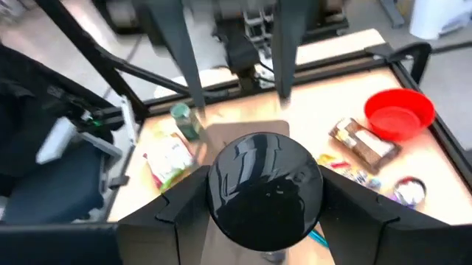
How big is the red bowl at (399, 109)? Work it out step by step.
Actual size ≈ 12.0 cm
Edge pixels: (369, 125), (430, 101)
Size in pixels = √((430 - 369)² + (125 - 101)²) = 66 px
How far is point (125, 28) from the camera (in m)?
0.18
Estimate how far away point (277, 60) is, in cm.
17.4
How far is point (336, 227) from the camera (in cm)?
8.0
